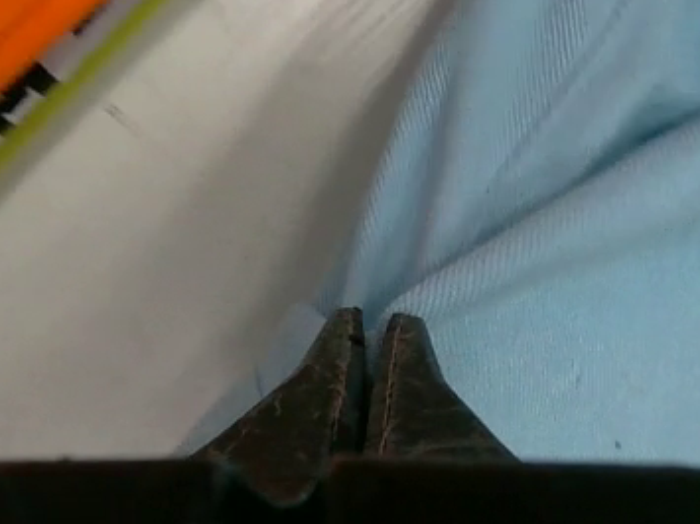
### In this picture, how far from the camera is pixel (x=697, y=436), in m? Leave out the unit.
0.262

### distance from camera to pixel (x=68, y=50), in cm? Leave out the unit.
17.9

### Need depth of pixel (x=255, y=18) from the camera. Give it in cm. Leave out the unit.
23.2

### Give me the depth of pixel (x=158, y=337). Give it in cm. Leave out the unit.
25.5

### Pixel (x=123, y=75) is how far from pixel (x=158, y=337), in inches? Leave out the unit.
3.3

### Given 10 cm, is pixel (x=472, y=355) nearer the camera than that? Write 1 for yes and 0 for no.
0

